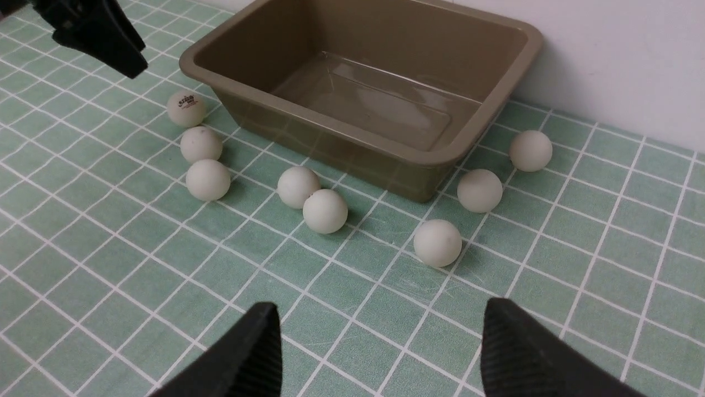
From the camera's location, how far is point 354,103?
0.59m

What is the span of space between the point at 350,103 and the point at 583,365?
1.725 feet

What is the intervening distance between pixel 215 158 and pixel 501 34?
317 mm

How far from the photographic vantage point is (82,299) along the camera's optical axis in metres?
0.42

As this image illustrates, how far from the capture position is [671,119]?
1.641 ft

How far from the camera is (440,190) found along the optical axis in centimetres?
49.0

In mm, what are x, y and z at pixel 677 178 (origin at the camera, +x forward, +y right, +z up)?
(485, 316, 19)

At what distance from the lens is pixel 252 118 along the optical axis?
52.4 centimetres

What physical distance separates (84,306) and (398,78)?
411mm

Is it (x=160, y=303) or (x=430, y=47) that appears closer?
(x=160, y=303)

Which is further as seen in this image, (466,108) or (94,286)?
(466,108)

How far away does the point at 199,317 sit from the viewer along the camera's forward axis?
408 millimetres

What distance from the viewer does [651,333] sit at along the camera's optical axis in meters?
0.38

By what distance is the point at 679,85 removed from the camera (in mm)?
475

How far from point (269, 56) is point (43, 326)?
35.8 cm

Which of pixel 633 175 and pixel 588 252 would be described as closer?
pixel 588 252

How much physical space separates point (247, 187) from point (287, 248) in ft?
0.30

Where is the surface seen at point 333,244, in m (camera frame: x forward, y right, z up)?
(0.452, -0.017, -0.041)

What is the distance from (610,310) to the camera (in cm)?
39.4

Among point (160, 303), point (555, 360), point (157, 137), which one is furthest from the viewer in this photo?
point (157, 137)

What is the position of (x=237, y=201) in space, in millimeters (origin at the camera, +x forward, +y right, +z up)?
(493, -112, -3)

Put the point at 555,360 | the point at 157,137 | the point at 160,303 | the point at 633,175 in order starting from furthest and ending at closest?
1. the point at 157,137
2. the point at 633,175
3. the point at 160,303
4. the point at 555,360

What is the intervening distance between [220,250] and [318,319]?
11.6cm
